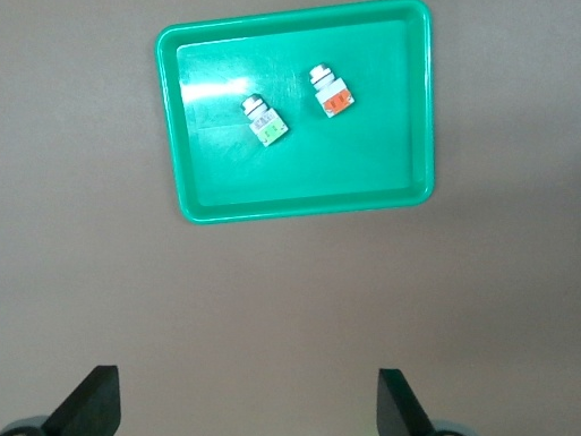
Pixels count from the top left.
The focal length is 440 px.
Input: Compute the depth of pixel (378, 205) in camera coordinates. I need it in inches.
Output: 23.0 inches
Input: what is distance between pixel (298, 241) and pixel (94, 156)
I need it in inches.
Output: 12.0 inches
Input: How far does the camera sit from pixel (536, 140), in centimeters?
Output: 58.7 centimeters
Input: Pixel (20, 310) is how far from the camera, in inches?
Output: 25.6 inches
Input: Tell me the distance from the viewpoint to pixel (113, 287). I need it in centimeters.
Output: 63.9 centimeters
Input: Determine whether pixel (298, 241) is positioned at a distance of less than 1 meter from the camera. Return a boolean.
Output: True
